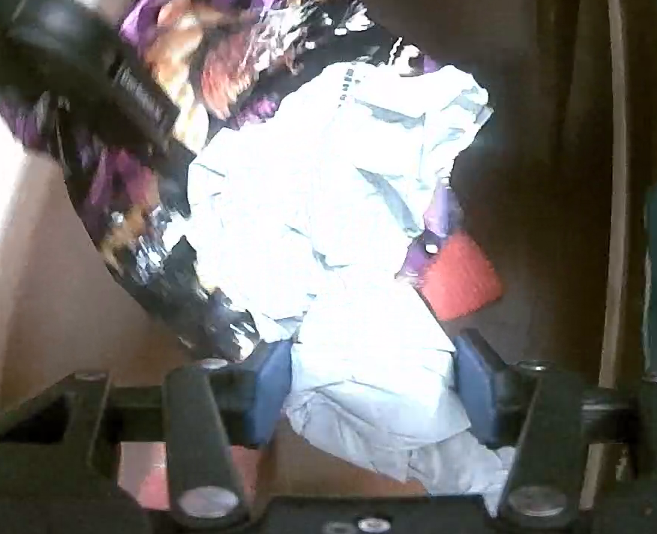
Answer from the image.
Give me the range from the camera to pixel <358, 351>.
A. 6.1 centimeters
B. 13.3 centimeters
B

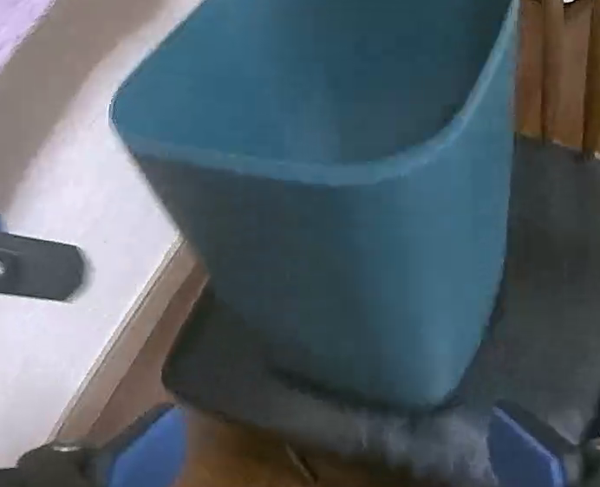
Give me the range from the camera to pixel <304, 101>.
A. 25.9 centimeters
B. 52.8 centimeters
B

